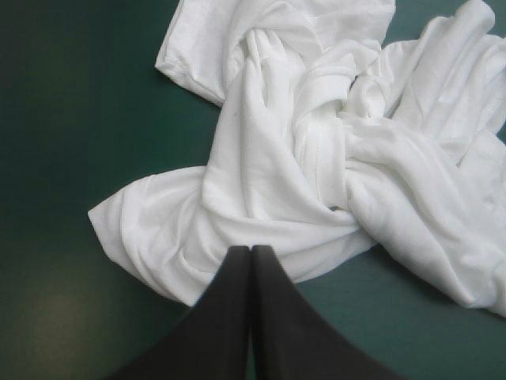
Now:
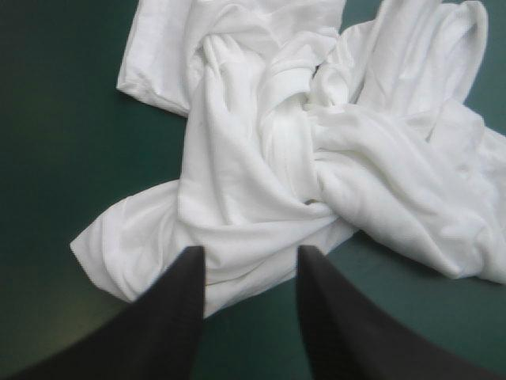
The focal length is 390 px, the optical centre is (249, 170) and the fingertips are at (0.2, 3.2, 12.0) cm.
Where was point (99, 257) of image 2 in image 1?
[116, 230]
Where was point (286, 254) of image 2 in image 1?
[303, 256]
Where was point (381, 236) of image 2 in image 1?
[400, 253]
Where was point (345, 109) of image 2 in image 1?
[381, 123]
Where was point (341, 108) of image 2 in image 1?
[377, 121]
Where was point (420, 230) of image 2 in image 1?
[440, 254]
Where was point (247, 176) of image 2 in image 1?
[276, 174]
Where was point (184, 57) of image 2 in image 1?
[227, 46]
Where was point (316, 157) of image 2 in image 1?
[347, 165]
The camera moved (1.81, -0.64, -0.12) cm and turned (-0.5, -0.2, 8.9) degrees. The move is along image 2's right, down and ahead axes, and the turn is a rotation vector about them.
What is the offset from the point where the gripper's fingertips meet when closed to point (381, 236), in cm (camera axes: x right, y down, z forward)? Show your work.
Same point in image 1: (400, 253)
Lens distortion: small
Without the rotation = (400, 253) rotated by (0.5, 0.2, -8.9) degrees = (412, 225)
Disparity in x = 412 - 381 = 31 px
Pixels from centre = 412 - 249 = 163 px
Depth = (focal length * move right - pixels from centre * move ahead) / disparity = (390 * 1.81 - 163 * (-0.12)) / 31 = (705.9 - (-19.56)) / 31 = 725.46 / 31 = 23.4 cm
Right of the camera = (x - centre x) * depth / focal length = (381 - 249) * 23.4 / 390 = 7.9 cm
Down from the camera = (y - centre y) * depth / focal length = (236 - 170) * 23.4 / 390 = 4.0 cm
Offset = (right, down, depth) - fingertips = (7.9, 4.0, 23.4) - (0.2, 3.2, 12.0) = (7.7, 0.8, 11.4) cm
Between the fingers? no
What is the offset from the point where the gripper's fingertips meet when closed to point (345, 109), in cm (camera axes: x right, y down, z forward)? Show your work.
Same point in image 1: (381, 123)
Lens distortion: small
Without the rotation = (381, 123) rotated by (0.5, 0.2, -8.9) degrees = (374, 99)
Disparity in x = 374 - 345 = 29 px
Pixels from centre = 374 - 249 = 125 px
Depth = (focal length * move right - pixels from centre * move ahead) / disparity = (390 * 1.81 - 125 * (-0.12)) / 29 = (705.9 - (-15)) / 29 = 720.9 / 29 = 24.9 cm
Right of the camera = (x - centre x) * depth / focal length = (345 - 249) * 24.9 / 390 = 6.1 cm
Down from the camera = (y - centre y) * depth / focal length = (109 - 170) * 24.9 / 390 = -3.9 cm
Offset = (right, down, depth) - fingertips = (6.1, -3.9, 24.9) - (0.2, 3.2, 12.0) = (5.9, -7.1, 12.9) cm
Between the fingers? no
